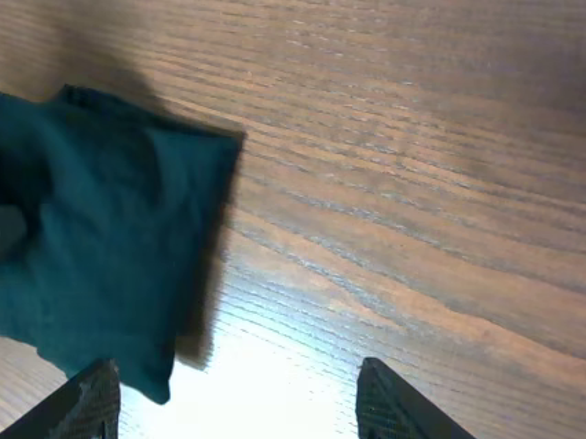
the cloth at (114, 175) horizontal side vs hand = Left.
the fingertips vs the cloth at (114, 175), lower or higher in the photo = Lower.
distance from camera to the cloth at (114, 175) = 9.9 inches.
